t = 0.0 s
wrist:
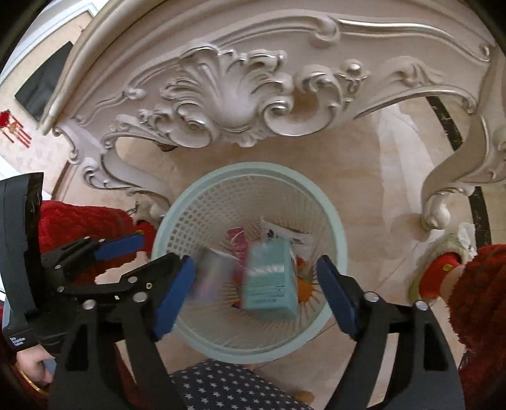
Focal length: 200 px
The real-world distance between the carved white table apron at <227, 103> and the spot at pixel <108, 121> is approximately 0.22m.
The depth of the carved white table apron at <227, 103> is 0.16m.
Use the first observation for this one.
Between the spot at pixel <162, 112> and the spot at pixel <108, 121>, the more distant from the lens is the spot at pixel <108, 121>.
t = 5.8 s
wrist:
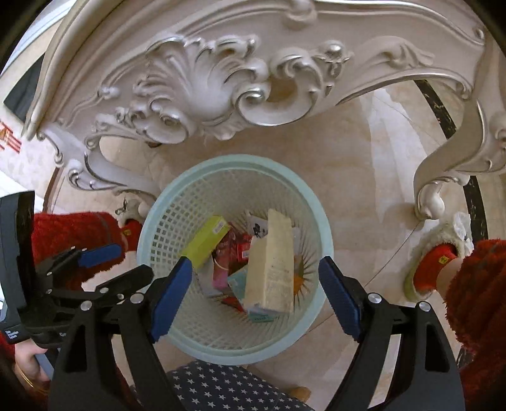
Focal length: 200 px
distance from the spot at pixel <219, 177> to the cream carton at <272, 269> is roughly 0.14m
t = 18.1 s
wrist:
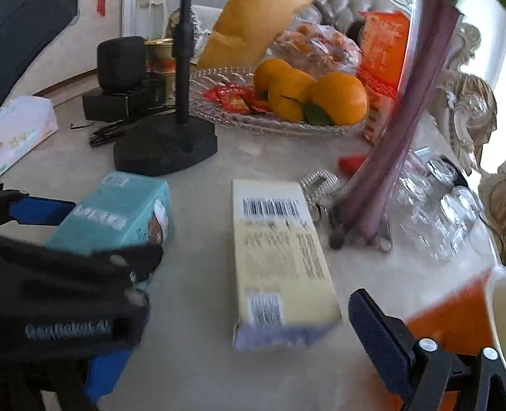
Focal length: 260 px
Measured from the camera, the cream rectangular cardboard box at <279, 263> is 0.11m away.
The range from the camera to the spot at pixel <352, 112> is 0.28m.
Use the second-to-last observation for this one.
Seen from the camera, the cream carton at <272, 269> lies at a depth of 0.22m.
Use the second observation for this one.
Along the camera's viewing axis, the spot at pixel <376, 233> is 0.36m out.
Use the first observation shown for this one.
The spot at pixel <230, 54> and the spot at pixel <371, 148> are 0.49m apart.
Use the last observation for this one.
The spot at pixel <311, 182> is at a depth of 0.24m.
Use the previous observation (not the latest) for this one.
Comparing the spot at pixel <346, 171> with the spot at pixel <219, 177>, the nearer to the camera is the spot at pixel <219, 177>.
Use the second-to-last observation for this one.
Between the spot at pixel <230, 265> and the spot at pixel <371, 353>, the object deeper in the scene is the spot at pixel <230, 265>.
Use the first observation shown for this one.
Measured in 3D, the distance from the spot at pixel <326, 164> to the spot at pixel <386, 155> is 0.18m.
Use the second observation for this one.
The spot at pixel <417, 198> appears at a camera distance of 0.30m.
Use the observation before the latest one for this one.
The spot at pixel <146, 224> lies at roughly 0.25m from the camera.
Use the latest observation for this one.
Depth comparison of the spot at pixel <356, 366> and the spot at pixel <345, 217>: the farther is the spot at pixel <345, 217>.
